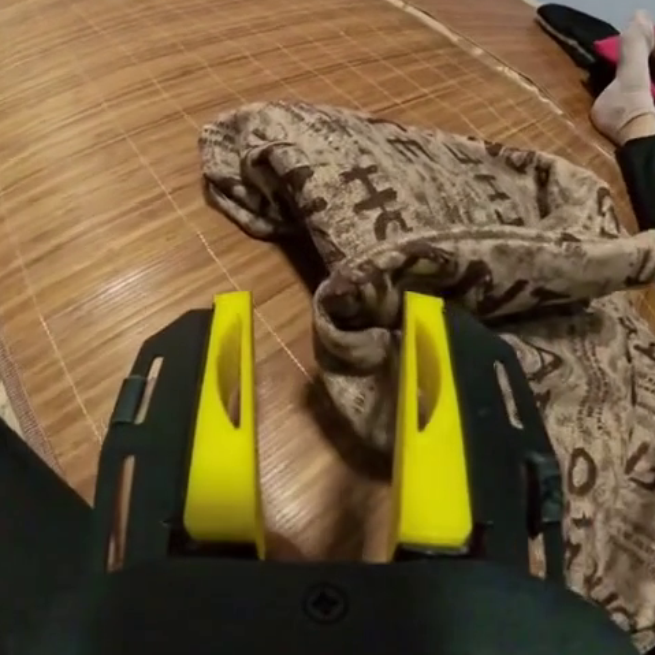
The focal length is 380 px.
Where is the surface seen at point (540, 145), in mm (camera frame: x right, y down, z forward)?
(322, -268, 485)

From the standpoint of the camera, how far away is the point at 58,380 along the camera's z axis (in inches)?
9.35

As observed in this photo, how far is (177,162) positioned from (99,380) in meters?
0.215

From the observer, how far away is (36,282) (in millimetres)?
261

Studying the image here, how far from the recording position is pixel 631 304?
0.366m

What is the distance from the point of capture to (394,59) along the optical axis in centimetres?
50.7

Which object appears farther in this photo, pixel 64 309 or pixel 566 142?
pixel 566 142

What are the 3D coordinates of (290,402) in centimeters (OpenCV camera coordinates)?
(-2.6, 5.2, 26.3)

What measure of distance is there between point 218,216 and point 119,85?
27.2cm

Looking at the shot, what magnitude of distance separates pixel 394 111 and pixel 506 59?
438mm

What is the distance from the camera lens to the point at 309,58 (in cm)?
46.2

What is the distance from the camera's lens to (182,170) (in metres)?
0.328

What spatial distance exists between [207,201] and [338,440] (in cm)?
22.8

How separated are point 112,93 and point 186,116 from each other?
12.3cm

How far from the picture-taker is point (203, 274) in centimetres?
29.0

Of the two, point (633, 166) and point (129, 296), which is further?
point (633, 166)

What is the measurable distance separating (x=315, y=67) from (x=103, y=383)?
1.536 feet

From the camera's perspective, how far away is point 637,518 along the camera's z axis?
258 millimetres

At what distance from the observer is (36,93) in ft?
1.176

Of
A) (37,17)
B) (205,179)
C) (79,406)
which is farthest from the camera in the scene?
(37,17)

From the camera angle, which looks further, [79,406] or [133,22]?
[133,22]

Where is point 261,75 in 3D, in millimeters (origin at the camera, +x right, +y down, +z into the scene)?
(-85, -319, 422)

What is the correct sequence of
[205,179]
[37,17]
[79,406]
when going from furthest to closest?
[37,17], [205,179], [79,406]
